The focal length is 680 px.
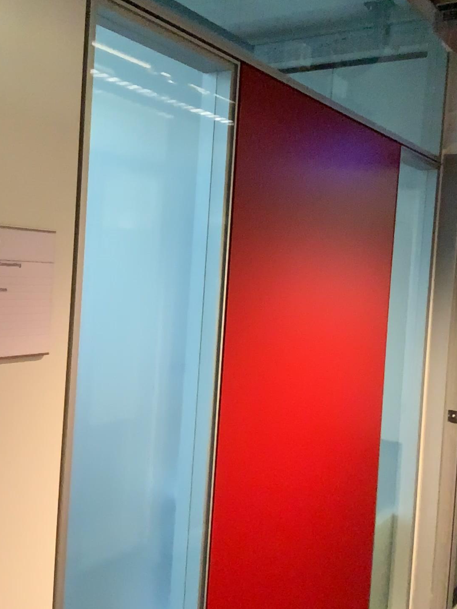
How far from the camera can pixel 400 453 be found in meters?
2.91

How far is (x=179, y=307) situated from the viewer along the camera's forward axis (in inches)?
63.9

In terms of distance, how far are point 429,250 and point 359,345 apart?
775 millimetres

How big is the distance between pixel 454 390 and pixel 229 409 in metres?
1.60

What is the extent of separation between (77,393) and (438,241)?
1934 mm

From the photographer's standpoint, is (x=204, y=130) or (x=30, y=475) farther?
(x=204, y=130)

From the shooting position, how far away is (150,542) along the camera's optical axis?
5.36 feet

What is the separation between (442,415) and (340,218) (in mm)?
1256

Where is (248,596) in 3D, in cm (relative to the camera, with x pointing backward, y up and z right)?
(-182, -77, 5)

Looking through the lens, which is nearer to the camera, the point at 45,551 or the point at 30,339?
the point at 30,339

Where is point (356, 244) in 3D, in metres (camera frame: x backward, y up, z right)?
(-2.20, 0.20, 0.42)

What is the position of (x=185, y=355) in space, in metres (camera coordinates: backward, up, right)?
(-1.62, -0.12, -0.10)

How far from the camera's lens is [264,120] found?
1698mm

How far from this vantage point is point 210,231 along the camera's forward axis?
63.0 inches

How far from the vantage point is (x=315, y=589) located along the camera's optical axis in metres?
2.16

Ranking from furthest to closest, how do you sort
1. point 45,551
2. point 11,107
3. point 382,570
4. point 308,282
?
point 382,570 → point 308,282 → point 45,551 → point 11,107

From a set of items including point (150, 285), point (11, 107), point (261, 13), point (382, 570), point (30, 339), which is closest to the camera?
point (11, 107)

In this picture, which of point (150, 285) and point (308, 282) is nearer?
point (150, 285)

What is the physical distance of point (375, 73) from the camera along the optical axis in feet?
9.67

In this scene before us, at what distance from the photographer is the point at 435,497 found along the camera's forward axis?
293 cm

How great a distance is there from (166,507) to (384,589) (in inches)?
60.1

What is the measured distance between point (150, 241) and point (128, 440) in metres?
0.45

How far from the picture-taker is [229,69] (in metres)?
1.58
